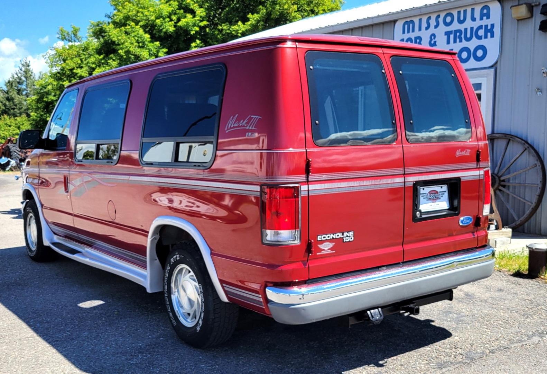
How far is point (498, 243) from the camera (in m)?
7.316
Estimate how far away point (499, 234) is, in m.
7.406
